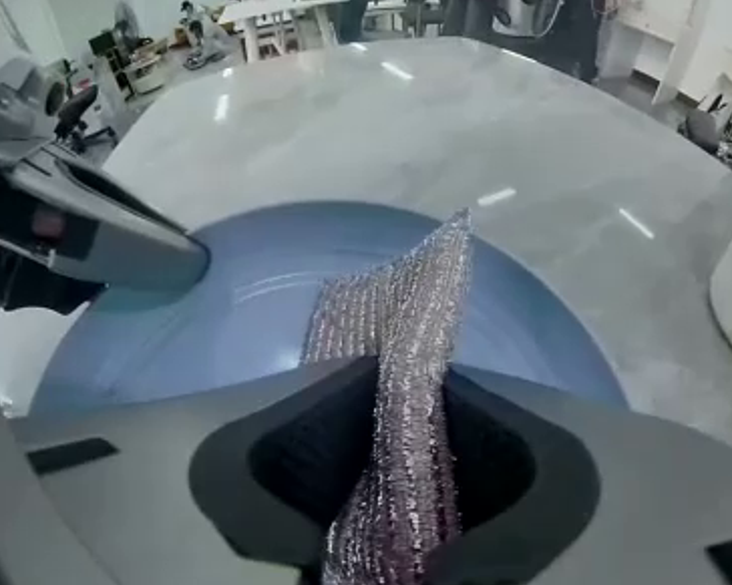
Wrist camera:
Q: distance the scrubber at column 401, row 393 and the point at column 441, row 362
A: It comes to 1.6 cm.
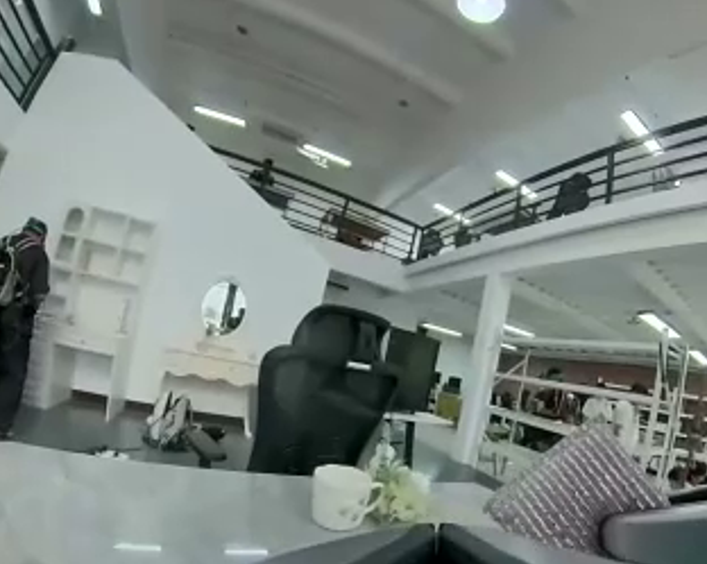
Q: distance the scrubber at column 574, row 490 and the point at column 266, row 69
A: It comes to 629.4 cm.
